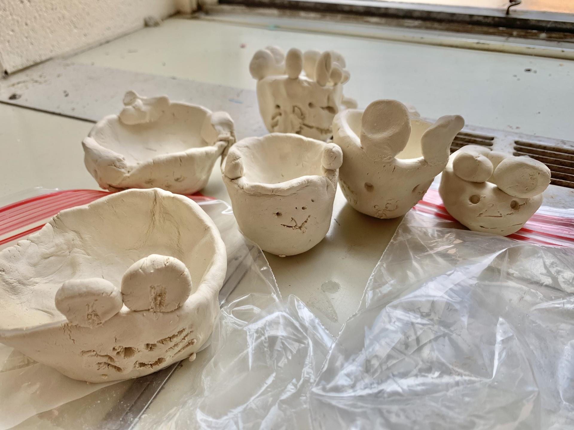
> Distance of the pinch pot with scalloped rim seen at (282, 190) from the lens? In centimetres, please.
34.9 cm.
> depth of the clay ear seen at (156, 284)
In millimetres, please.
Looks like 286 mm.
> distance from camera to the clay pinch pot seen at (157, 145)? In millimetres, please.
It's roughly 469 mm from the lens.
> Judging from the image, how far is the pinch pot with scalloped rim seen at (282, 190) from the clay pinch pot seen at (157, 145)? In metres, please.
About 0.157 m apart.
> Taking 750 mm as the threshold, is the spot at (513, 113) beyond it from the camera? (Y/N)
N
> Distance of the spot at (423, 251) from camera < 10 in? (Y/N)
N
